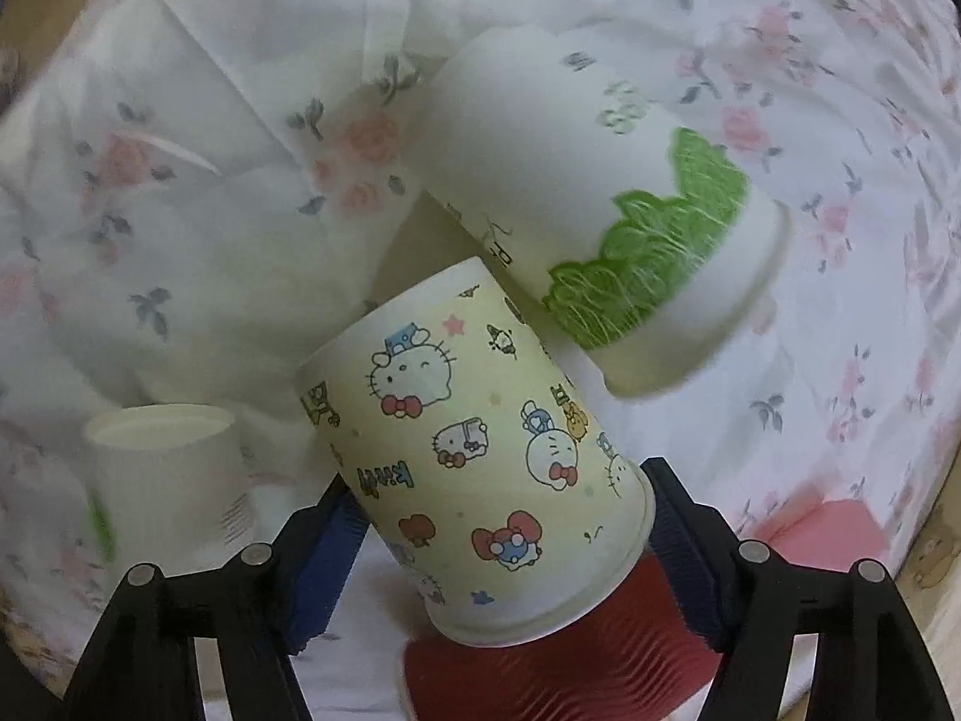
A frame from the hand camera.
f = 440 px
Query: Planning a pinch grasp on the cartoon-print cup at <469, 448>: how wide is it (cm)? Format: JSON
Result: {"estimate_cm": 5.1}
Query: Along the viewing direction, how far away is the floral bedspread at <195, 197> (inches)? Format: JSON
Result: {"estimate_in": 4.3}
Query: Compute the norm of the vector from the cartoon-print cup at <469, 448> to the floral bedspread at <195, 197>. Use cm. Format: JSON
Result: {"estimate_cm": 11.9}
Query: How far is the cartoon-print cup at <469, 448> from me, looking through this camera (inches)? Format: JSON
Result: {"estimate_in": 3.0}
